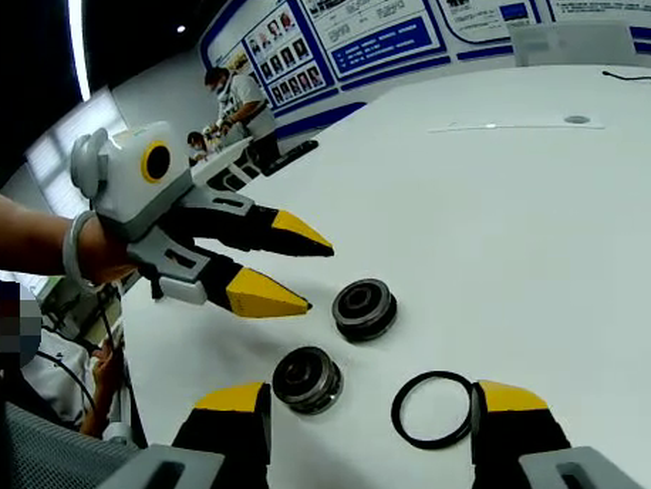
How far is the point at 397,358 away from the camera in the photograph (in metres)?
0.17

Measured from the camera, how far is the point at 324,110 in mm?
3017

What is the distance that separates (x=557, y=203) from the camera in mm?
194

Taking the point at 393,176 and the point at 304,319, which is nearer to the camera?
the point at 304,319

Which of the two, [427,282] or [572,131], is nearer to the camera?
[427,282]

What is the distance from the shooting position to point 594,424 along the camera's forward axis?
0.244ft

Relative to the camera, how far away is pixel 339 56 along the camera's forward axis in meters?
2.40

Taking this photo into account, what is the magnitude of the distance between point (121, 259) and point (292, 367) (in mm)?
148

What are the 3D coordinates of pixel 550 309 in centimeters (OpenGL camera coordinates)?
(12.8, -3.8, -13.5)

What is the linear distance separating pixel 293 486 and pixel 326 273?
0.18 meters

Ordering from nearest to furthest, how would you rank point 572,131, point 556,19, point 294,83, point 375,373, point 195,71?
1. point 375,373
2. point 572,131
3. point 556,19
4. point 294,83
5. point 195,71

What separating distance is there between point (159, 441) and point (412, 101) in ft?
2.86

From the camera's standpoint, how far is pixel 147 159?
16.2cm

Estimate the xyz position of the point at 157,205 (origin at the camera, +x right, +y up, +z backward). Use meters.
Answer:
(-0.120, 0.027, -0.188)

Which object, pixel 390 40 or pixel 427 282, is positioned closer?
pixel 427 282

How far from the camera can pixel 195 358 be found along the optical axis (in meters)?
0.26

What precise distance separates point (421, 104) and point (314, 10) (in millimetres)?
2379

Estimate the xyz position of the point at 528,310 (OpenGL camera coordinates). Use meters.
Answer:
(0.117, -0.040, -0.144)

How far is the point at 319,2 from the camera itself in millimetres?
2062

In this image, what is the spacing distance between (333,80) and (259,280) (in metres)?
2.96

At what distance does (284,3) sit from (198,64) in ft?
7.38

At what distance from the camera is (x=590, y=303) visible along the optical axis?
12.0 centimetres

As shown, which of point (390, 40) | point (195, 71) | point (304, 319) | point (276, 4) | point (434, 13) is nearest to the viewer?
point (304, 319)
